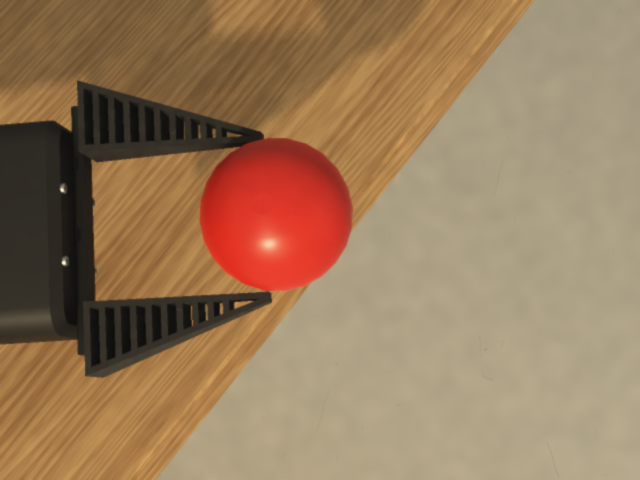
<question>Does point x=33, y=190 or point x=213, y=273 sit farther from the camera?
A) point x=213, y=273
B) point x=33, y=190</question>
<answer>A) point x=213, y=273</answer>
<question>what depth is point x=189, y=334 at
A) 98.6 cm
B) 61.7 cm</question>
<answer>B) 61.7 cm</answer>
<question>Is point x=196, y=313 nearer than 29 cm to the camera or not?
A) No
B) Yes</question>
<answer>A) No</answer>
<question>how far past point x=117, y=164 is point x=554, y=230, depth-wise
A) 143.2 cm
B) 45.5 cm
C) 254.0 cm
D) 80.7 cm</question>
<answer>D) 80.7 cm</answer>
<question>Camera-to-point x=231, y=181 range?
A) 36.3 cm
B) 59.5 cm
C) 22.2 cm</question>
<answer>B) 59.5 cm</answer>
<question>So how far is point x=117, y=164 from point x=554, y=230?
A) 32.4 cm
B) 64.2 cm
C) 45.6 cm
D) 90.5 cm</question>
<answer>D) 90.5 cm</answer>
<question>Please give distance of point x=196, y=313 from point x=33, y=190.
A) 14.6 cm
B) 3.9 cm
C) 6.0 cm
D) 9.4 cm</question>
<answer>D) 9.4 cm</answer>
